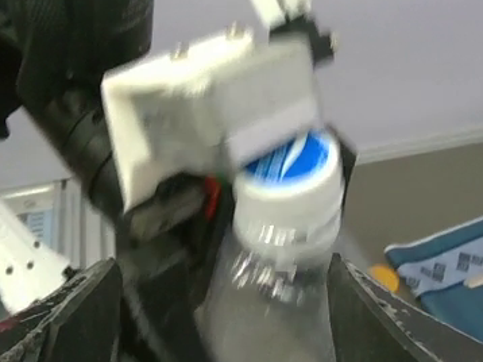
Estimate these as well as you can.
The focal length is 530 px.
What distance lies between the bottle at pixel (266, 320) and the tips of the gripper? [centimeters] -> 3.1 cm
How far must I translate sideways so my jaws align with the white cap at pixel (289, 189)? [centimeters] -> right: 1.7 cm
Still short of the white cap at pixel (289, 189) after the jaws advance 1.9 cm straight ahead? (yes/no) -> no
